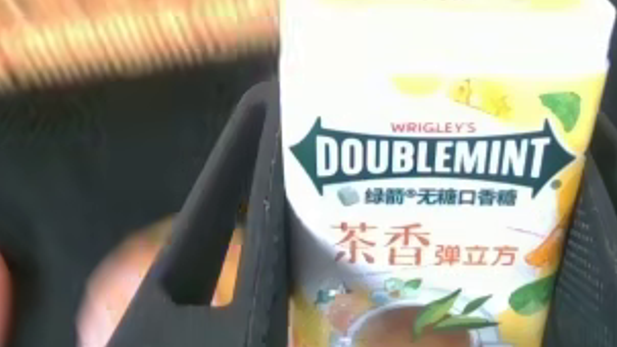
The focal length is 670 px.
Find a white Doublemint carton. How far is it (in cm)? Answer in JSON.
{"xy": [446, 27], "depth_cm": 7.6}
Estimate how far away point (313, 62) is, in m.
0.078
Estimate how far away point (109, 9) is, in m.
0.237
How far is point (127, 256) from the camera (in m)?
0.251
